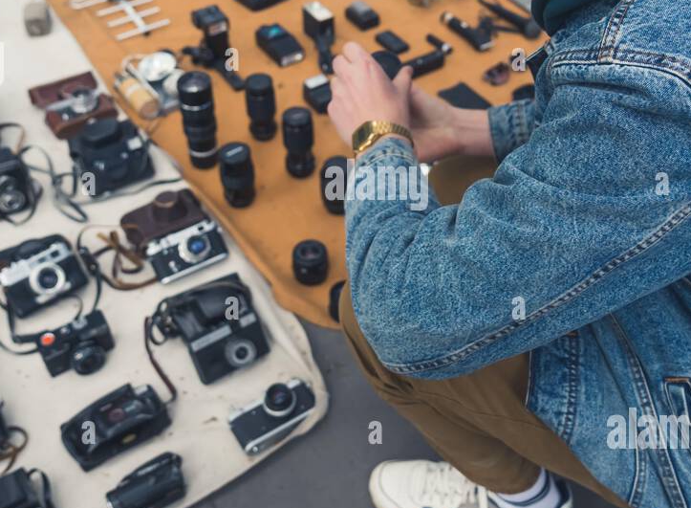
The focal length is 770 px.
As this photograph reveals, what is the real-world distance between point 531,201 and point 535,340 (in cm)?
23

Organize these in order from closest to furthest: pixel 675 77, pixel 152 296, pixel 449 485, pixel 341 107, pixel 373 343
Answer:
pixel 675 77
pixel 373 343
pixel 341 107
pixel 449 485
pixel 152 296

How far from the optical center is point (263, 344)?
87.9 inches

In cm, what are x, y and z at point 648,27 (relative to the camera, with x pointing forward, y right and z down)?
(97, 39, -29)

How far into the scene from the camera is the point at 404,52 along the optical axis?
3136 millimetres

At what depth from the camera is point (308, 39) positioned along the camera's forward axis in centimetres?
323

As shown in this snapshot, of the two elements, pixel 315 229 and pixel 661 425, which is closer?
pixel 661 425

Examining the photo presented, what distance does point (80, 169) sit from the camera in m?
2.65

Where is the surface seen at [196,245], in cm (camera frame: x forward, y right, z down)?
(243, -46, -3)

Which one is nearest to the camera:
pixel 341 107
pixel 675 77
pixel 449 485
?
pixel 675 77

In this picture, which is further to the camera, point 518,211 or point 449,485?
point 449,485

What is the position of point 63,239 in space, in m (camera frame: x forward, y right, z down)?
(2.36, -0.85, -0.04)

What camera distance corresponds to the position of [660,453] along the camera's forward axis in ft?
4.45

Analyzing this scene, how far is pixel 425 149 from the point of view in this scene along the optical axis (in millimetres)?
1882

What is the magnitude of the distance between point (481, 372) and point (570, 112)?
2.05 feet

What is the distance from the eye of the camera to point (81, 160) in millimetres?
2627

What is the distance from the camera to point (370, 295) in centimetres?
126

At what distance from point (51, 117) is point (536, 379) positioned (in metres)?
2.08

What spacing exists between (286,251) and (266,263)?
0.09 m

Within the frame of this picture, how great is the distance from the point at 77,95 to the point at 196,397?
52.0 inches

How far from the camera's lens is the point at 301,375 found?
223 centimetres

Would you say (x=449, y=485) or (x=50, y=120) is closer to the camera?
(x=449, y=485)

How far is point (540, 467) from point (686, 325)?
25.0 inches
